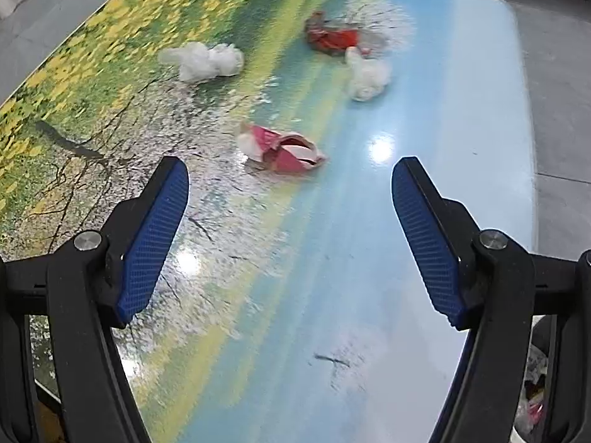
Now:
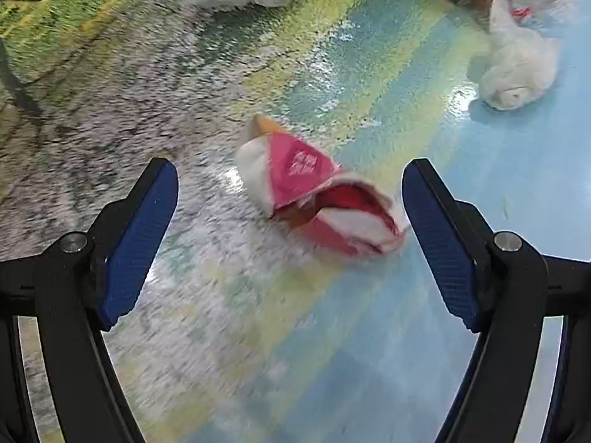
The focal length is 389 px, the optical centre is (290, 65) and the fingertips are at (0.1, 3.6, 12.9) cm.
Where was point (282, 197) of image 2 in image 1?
[265, 147]
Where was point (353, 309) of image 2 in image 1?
[311, 199]
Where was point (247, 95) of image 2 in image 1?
[230, 120]
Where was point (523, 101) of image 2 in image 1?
[372, 94]
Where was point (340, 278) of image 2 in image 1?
[300, 187]
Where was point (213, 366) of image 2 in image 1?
[251, 245]
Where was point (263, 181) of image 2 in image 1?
[253, 146]
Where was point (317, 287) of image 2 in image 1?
[291, 193]
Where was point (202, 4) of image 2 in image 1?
[190, 80]
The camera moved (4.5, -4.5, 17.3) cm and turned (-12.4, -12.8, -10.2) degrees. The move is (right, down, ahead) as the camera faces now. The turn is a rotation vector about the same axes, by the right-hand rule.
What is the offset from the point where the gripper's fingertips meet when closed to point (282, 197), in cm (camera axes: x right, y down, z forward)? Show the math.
In image 1: (265, 147)
Lens distortion: small
Without the rotation = (265, 147) rotated by (12.4, 12.8, 10.2) degrees = (345, 64)
Parallax in y = 64 - 197 = -133 px
Pixels from centre = 64 - 65 = -1 px
Depth = (focal length · move down - pixels from centre · move ahead) / parallax = (389 · (-4.5) - (-1) · 17.3) / (-133) = (-1750.5 - (-17.3)) / (-133) = -1733.2 / (-133) = 13.0 cm
Right of the camera ≈ -0.3 cm
Down from the camera ≈ 4.6 cm
From the fingertips = (right, down, depth) - fingertips = (-0.3, 4.6, 13.0) - (0.1, 3.6, 12.9) = (-0.4, 1.0, 0.1) cm
Between the fingers? yes
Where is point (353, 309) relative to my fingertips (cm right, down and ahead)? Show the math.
In image 1: (311, 199)
Lens distortion: too large to triangulate
Depth by eye ≈ 12.5 cm
Right of the camera ≈ 2.4 cm
Down from the camera ≈ 9.3 cm
From the fingertips = (right, down, depth) - fingertips = (2.4, 9.3, 12.5) - (0.1, 3.6, 12.9) = (2.3, 5.7, -0.4) cm
Between the fingers? no
